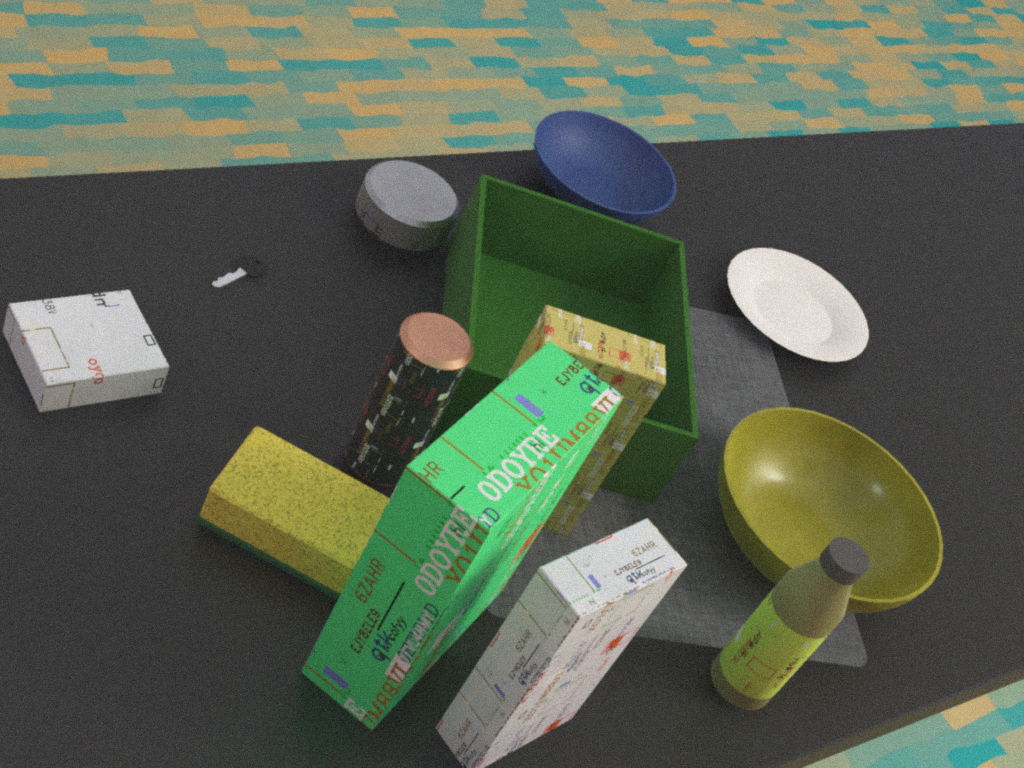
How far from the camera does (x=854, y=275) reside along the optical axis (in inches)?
60.95

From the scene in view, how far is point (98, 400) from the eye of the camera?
106.8 centimetres

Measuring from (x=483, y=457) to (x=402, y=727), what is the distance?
21.7cm

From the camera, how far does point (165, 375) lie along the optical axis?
1.084 m

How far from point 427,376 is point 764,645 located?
0.297m

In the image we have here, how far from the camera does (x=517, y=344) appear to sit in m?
1.275

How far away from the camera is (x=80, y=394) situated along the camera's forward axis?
1.052 meters

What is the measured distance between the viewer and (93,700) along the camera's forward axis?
915mm

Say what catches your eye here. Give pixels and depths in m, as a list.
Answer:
- can [408, 397]: 1.050 m
- bowl [603, 166]: 1.498 m

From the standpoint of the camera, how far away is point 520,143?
9.684 ft

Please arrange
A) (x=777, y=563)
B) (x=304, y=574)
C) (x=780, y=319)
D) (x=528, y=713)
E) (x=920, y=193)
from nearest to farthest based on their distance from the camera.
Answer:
(x=528, y=713) → (x=304, y=574) → (x=777, y=563) → (x=780, y=319) → (x=920, y=193)

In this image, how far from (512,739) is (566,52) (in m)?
2.456

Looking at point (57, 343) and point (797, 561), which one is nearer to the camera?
point (57, 343)

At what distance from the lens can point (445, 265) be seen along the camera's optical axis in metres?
1.315

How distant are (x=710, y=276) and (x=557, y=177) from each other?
0.179 meters

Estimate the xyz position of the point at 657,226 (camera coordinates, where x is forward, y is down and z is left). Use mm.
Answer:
(1476, -151, -139)

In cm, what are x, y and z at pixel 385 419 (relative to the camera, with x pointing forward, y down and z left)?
(106.9, 2.5, 8.8)
